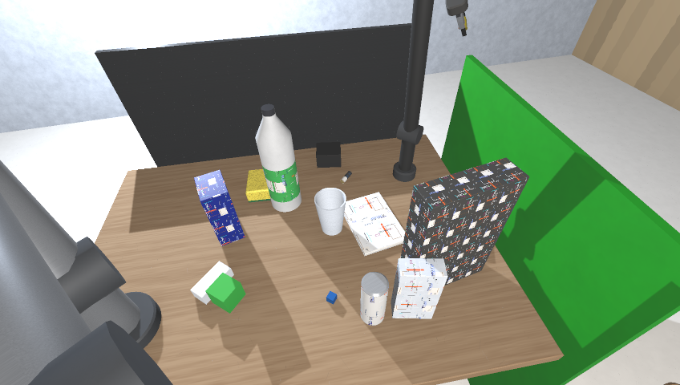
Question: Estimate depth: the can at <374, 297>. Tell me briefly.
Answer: Close to 60.4 centimetres.

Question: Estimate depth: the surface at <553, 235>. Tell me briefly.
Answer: Close to 75.0 centimetres.

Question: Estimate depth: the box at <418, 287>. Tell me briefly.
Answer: Close to 60.8 centimetres.

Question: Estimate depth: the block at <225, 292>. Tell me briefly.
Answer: Close to 70.0 centimetres.

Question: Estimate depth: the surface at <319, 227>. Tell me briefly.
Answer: Close to 89.0 centimetres.

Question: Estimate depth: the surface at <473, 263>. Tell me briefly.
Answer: Close to 73.1 centimetres.

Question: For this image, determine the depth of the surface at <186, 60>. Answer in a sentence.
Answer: The surface at <186, 60> sits about 106.9 centimetres away.

